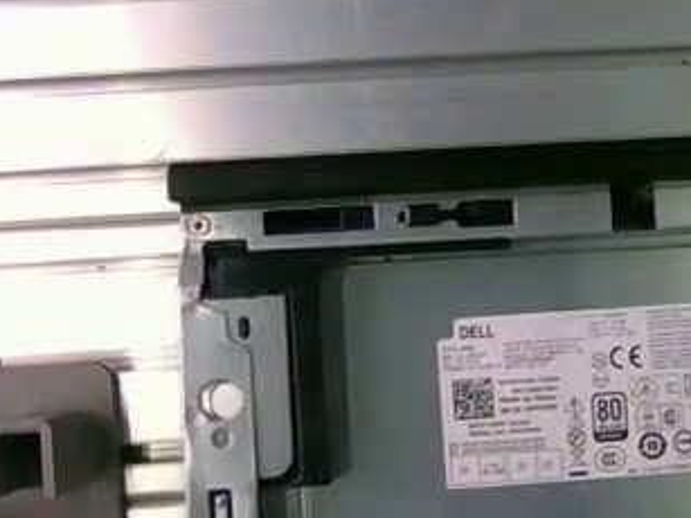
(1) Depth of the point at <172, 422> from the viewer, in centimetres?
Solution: 38.5 centimetres
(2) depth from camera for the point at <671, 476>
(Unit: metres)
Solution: 0.215 metres
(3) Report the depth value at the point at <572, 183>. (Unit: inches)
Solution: 8.3 inches
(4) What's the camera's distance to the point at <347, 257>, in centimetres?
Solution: 22.4 centimetres
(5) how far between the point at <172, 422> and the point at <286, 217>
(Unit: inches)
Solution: 7.6 inches
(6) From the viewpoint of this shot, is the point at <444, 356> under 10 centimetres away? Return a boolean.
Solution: false
